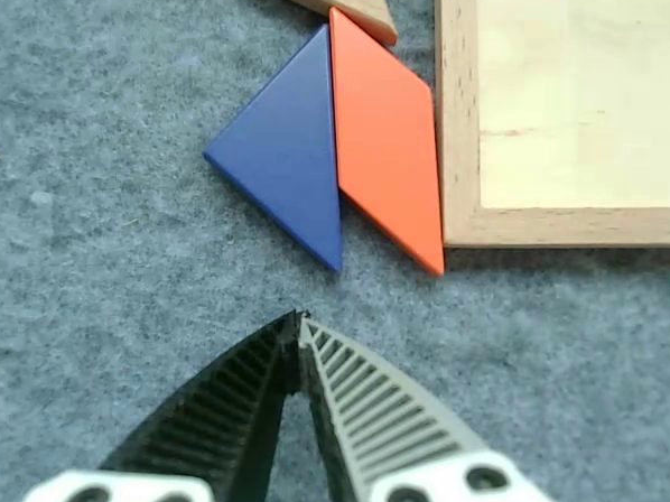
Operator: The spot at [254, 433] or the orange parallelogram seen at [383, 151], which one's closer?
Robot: spot at [254, 433]
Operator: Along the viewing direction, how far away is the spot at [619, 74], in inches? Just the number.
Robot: 5.3
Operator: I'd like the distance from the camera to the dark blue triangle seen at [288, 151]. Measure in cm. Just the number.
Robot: 12.7
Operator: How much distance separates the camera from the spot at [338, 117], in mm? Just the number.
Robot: 128
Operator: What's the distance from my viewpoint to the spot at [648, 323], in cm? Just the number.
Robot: 13.2
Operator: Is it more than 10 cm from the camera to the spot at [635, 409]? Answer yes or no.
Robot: Yes
